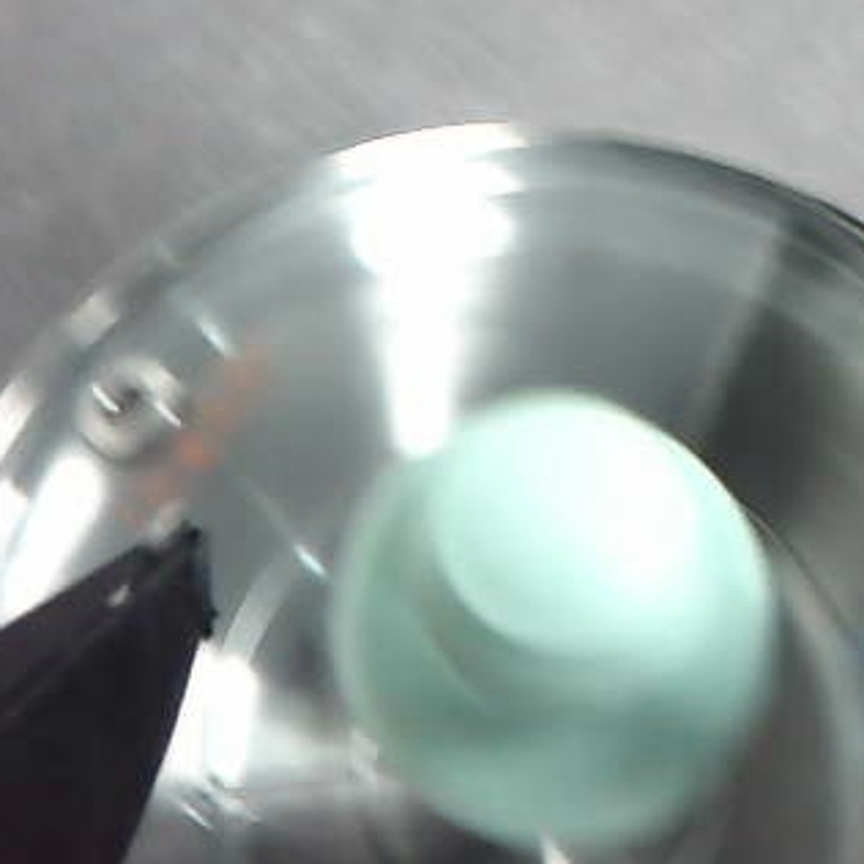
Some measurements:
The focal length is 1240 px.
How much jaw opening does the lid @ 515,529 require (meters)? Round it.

roughly 0.05 m

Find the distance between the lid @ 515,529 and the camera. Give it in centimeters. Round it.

roughly 12 cm

